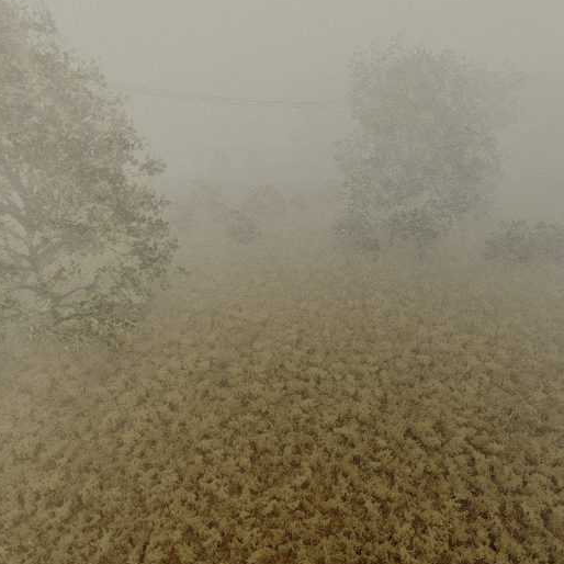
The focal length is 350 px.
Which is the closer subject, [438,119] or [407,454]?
[407,454]

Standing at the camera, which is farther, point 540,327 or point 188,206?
point 188,206

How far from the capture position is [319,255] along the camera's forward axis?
29236 millimetres

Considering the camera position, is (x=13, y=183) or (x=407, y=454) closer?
(x=407, y=454)

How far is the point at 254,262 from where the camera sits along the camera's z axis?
26827mm

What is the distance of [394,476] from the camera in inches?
469

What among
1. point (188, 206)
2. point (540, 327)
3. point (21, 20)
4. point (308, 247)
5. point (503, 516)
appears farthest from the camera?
point (188, 206)

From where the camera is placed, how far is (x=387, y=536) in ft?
32.8

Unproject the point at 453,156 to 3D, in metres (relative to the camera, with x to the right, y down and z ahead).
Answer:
(11.91, -8.65, 23.84)

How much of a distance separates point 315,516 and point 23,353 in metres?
15.8

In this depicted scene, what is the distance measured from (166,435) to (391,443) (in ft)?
28.3

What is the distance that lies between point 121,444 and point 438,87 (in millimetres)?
29167

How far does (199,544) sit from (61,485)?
16.9 feet

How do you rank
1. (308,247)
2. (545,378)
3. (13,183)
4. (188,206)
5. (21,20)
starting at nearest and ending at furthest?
(21,20), (13,183), (545,378), (308,247), (188,206)

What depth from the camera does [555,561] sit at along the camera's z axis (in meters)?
9.26

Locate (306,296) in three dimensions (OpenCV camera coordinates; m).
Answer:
(1.65, 0.99, 22.45)

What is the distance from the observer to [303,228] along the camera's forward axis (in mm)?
34212

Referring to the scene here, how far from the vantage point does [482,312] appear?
21846 millimetres

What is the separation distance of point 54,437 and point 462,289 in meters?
24.3

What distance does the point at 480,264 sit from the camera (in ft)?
91.8

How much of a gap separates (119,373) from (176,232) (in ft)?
63.1

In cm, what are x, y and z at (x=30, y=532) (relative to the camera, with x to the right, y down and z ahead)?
(-720, 724, 1036)
